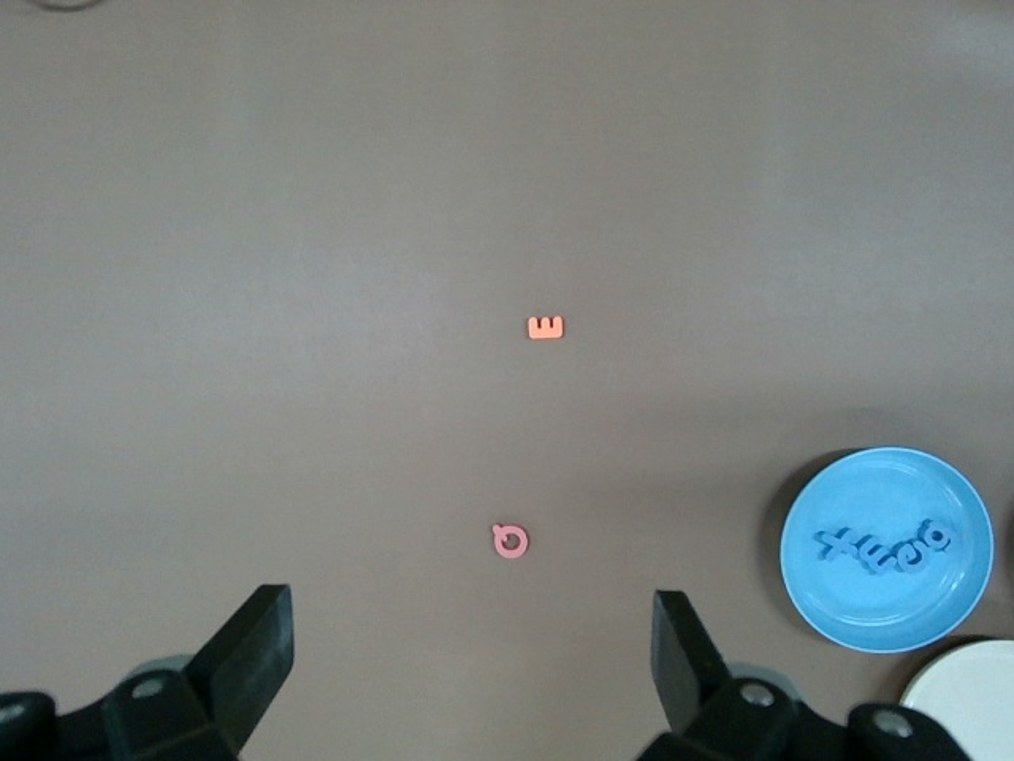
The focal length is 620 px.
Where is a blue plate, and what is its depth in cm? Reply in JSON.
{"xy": [827, 598], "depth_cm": 59.8}
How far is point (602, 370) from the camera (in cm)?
59.8
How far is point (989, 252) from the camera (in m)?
0.58
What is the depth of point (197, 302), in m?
0.61
